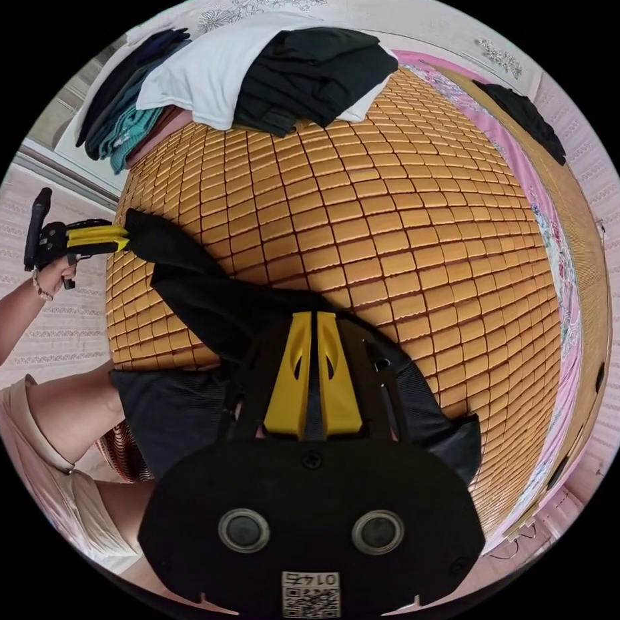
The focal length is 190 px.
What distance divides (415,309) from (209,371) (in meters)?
0.236

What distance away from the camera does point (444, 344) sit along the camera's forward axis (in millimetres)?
167

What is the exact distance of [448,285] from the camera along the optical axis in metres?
0.170

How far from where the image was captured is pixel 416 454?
0.134 feet

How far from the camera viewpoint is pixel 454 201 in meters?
0.169

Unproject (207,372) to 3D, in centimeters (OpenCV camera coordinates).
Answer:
(-11.9, 7.1, 19.1)

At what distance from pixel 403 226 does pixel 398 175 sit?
7.5 cm

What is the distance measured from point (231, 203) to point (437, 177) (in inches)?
10.62

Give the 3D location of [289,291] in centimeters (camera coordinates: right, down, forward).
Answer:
(-2.0, -1.8, 18.5)

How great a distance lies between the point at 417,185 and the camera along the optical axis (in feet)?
0.576

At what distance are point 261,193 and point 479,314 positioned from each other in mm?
296

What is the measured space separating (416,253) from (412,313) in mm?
64

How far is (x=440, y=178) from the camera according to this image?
0.564ft

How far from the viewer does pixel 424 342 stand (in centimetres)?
17.0

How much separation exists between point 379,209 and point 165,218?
0.974ft

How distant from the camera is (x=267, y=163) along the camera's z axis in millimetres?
199

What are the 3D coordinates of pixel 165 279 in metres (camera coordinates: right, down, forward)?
(-0.182, -0.038, 0.194)

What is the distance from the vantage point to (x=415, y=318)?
6.81 inches
